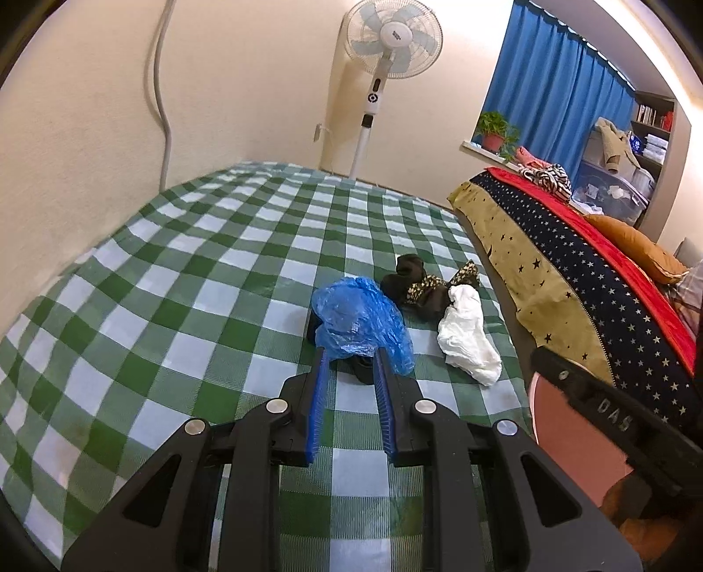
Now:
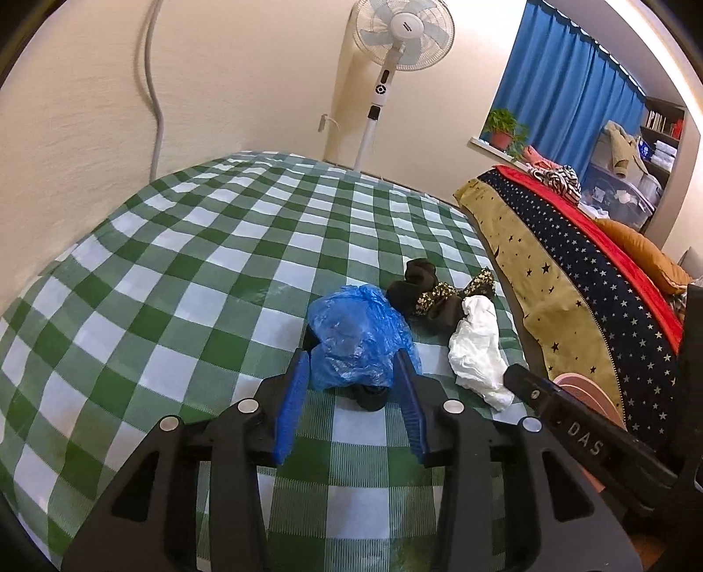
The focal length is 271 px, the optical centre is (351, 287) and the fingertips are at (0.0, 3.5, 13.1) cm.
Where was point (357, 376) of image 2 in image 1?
[354, 348]
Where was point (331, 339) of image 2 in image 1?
[332, 317]
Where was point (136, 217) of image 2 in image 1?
[151, 223]
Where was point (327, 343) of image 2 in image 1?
[329, 321]
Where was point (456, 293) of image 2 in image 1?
[443, 284]
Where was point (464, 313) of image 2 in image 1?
[450, 300]
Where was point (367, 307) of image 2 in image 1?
[362, 293]
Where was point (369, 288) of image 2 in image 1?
[364, 279]
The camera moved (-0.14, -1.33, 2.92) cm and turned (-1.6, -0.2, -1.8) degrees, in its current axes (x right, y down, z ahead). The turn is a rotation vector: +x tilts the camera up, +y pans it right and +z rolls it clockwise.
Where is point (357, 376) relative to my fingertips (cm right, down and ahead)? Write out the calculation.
In image 1: (354, 348)
Lens distortion: small
Corrected for the turn = (354, 348) rotated by (1.6, 0.2, 1.8) degrees = (353, 340)
Shift in y = 340 − 376 = -36 px
Pixels from centre = 340 − 287 = 53 px
Depth = (focal length × move down − pixels from centre × move ahead) / shift = (271 × (-1.33) − 53 × 2.92) / (-36) = (-360.43 − 154.76) / (-36) = -515.19 / (-36) = 14.3 cm
Right of the camera = (x − centre x) × depth / focal length = (357 − 351) × 14.3 / 271 = 0.3 cm
Down from the camera = (y − centre y) × depth / focal length = (376 − 287) × 14.3 / 271 = 4.7 cm
Offset = (right, down, depth) − fingertips = (0.3, 4.7, 14.3) − (0.0, 3.5, 13.1) = (0.3, 1.2, 1.2) cm
If I closed now, would that point be between the fingertips? maybe
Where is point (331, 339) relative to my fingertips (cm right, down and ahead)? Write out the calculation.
In image 1: (332, 317)
Lens distortion: small
Corrected for the turn = (332, 317) rotated by (1.6, 0.2, 1.8) degrees = (332, 309)
Shift in y = 309 − 339 = -30 px
Pixels from centre = 309 − 287 = 22 px
Depth = (focal length × move down − pixels from centre × move ahead) / shift = (271 × (-1.33) − 22 × 2.92) / (-30) = (-360.43 − 64.24) / (-30) = -424.67 / (-30) = 14.2 cm
Right of the camera = (x − centre x) × depth / focal length = (331 − 351) × 14.2 / 271 = -1.0 cm
Down from the camera = (y − centre y) × depth / focal length = (339 − 287) × 14.2 / 271 = 2.7 cm
Offset = (right, down, depth) − fingertips = (-1.0, 2.7, 14.2) − (0.0, 3.5, 13.1) = (-1.0, -0.8, 1.1) cm
If I closed now, would that point be between the fingertips? maybe
